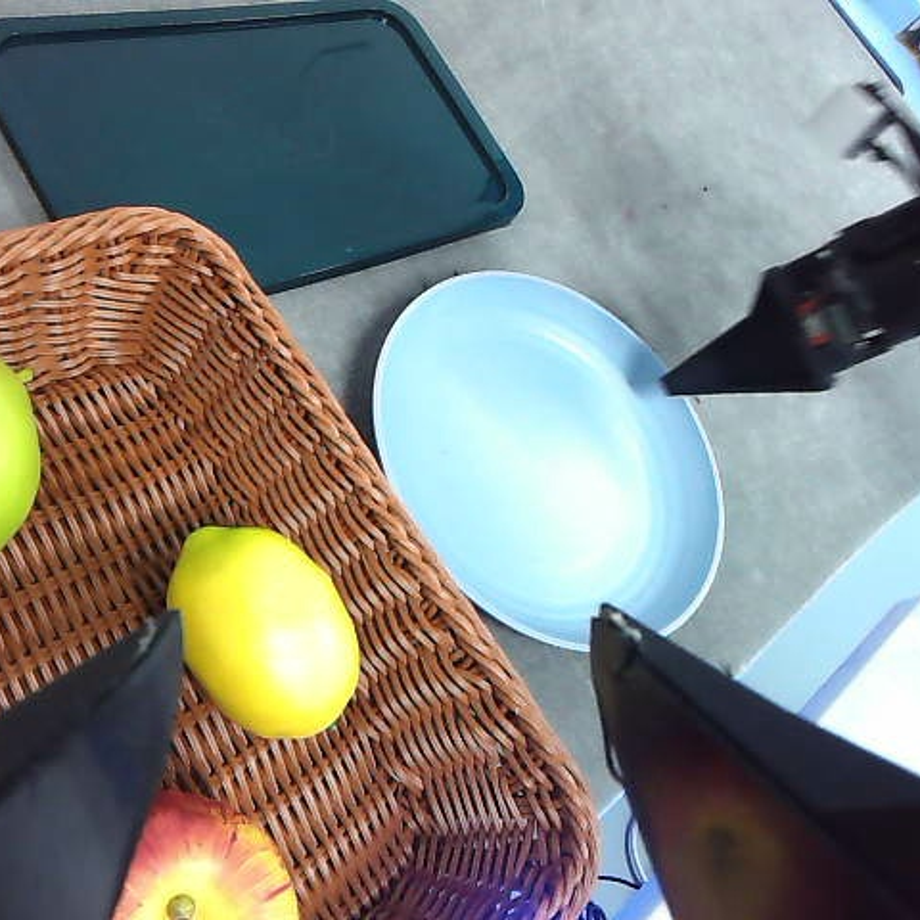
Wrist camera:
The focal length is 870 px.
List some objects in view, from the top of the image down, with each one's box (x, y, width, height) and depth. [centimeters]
light blue plate: [374, 272, 349, 378], 45.2 cm
yellow lemon: [167, 527, 193, 211], 27.8 cm
red apple: [113, 792, 186, 128], 23.0 cm

